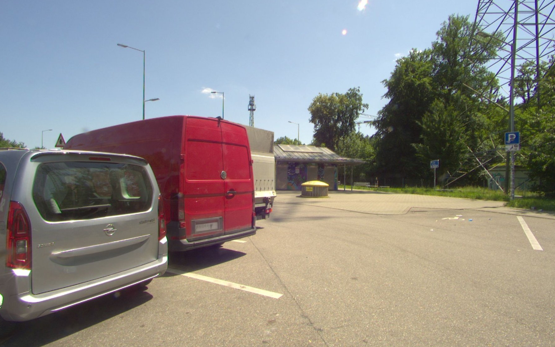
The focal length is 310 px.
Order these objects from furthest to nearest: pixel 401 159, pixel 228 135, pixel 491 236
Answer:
1. pixel 401 159
2. pixel 491 236
3. pixel 228 135

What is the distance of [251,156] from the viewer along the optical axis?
6.23m

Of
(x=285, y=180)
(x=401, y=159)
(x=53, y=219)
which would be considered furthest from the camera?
(x=401, y=159)

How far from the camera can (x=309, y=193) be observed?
20.9m

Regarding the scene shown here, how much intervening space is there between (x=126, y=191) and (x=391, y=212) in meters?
12.1

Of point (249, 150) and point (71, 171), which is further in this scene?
point (249, 150)

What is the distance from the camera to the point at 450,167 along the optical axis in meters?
32.6

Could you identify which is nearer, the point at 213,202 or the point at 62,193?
the point at 62,193

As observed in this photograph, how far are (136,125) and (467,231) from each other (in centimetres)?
891

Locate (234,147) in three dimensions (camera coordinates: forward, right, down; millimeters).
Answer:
(5805, -807, -471)

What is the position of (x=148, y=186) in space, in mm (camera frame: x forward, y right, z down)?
(3844, -1622, 150)

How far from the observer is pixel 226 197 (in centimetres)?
553

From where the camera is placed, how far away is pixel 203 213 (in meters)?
5.10

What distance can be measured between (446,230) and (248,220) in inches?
241

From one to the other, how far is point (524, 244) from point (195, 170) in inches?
291

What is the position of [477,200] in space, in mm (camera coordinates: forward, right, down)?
(20272, 13080, 1685)

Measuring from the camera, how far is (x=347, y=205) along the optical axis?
16.8 metres

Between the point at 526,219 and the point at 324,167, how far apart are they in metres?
19.5

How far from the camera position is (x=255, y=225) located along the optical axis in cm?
620

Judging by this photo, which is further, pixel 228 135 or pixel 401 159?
pixel 401 159

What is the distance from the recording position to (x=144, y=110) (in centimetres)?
2717

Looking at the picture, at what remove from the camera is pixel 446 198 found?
2210cm

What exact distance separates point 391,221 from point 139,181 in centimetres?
913
